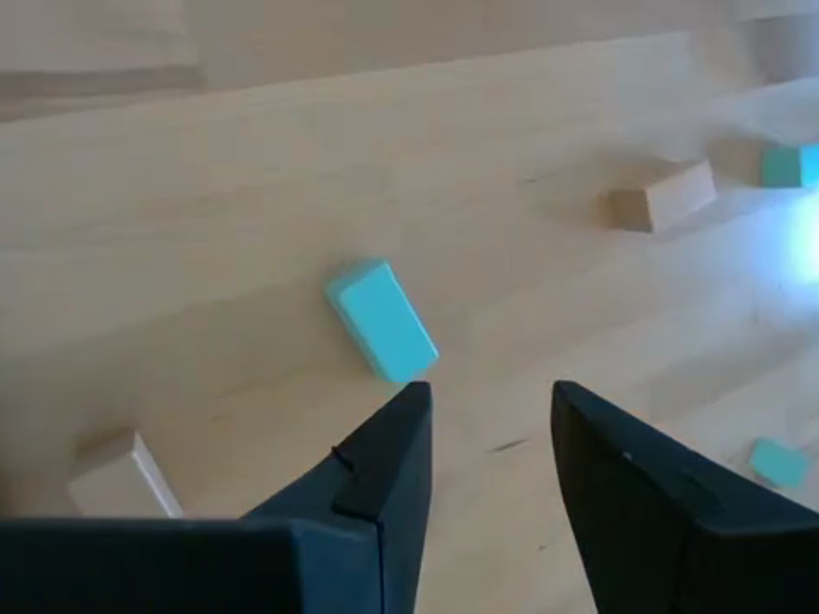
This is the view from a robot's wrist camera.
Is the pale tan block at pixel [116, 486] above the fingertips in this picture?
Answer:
No.
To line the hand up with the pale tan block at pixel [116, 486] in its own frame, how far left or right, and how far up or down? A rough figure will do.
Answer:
It's 0.15m left and 0.10m down.
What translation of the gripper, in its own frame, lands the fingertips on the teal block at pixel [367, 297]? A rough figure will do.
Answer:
Move 0.04m left, 0.03m down and 0.17m forward.
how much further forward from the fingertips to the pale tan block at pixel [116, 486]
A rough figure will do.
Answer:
0.11m ahead.
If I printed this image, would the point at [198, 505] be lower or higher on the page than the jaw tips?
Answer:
The point at [198, 505] is lower in the image.
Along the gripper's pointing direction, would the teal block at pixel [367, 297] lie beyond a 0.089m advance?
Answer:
yes
